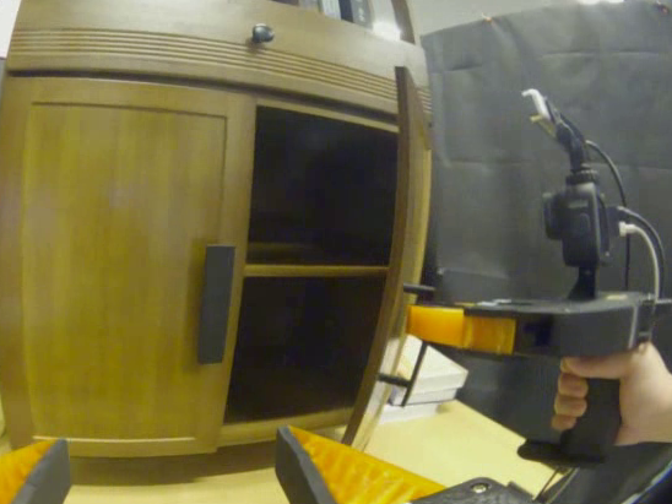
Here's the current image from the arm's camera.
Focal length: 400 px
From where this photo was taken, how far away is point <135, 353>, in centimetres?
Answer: It's 31 cm away.
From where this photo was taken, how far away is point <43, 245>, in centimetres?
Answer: It's 25 cm away.
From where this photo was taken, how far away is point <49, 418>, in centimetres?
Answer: It's 27 cm away.
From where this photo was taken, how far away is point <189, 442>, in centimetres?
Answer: It's 35 cm away.
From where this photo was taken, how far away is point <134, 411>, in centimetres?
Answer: It's 32 cm away.
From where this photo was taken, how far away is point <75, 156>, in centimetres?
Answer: It's 25 cm away.
